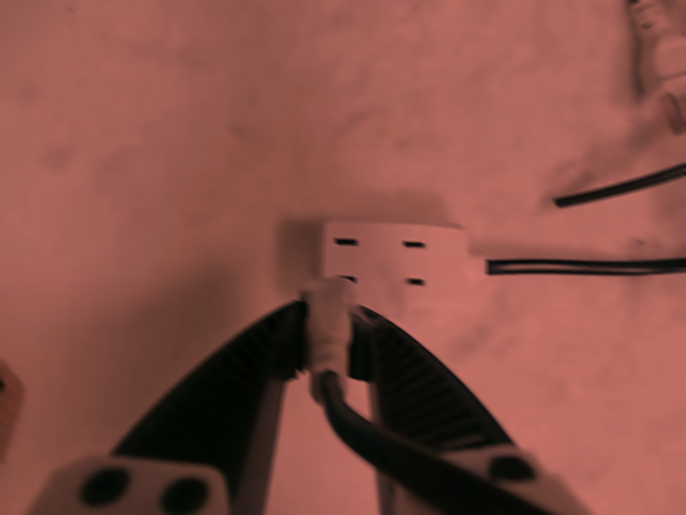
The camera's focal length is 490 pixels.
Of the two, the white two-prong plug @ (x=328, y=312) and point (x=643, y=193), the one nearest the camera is the white two-prong plug @ (x=328, y=312).
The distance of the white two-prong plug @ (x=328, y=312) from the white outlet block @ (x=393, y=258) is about 5 cm.
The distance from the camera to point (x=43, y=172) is 18 cm.
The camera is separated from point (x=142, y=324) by 17 cm.
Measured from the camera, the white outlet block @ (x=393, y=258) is 17 cm away.
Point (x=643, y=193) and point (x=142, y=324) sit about 19 cm from each other.
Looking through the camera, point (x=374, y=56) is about 19 cm away.
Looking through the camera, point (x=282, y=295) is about 17 cm away.
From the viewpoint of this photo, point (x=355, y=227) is 17 cm away.
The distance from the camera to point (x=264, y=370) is 11 cm.
